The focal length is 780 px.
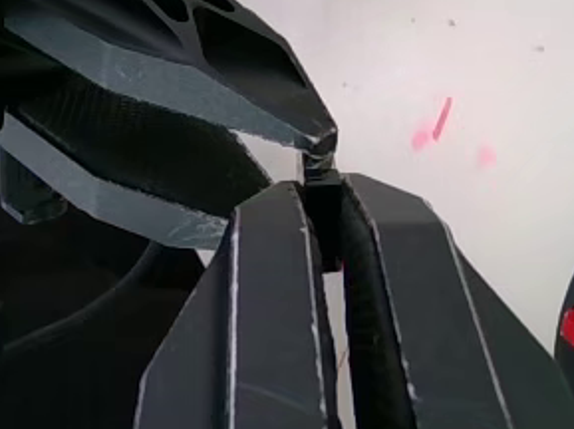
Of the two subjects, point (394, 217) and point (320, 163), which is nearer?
point (394, 217)

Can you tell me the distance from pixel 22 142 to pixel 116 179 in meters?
0.025

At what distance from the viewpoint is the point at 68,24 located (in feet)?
0.371

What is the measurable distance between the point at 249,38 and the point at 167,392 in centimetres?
6.3

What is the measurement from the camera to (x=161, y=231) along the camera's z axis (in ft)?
0.412

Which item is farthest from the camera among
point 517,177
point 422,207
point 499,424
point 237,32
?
point 517,177

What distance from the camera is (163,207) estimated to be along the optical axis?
12.3 centimetres

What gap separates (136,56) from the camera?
4.24 inches

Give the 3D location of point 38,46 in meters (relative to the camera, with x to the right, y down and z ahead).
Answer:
(-0.040, -0.027, 0.122)

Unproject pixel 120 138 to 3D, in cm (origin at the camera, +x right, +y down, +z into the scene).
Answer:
(-2.9, -1.3, 13.4)

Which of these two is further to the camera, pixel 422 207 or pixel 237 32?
pixel 237 32

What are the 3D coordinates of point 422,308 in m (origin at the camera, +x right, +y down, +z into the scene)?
(0.012, 0.008, 0.069)

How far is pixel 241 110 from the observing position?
10.4cm

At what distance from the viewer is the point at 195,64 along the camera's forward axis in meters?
0.104

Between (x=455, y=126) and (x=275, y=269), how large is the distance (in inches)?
7.06

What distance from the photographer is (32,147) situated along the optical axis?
5.39 inches

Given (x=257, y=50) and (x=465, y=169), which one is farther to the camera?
(x=465, y=169)

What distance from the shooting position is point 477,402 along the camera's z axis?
0.206 ft

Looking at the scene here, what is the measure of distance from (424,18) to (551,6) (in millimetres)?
51

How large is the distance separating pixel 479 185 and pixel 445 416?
0.178 m

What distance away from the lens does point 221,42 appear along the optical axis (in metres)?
0.113

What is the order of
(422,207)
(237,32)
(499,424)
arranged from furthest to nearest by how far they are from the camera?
(237,32), (422,207), (499,424)
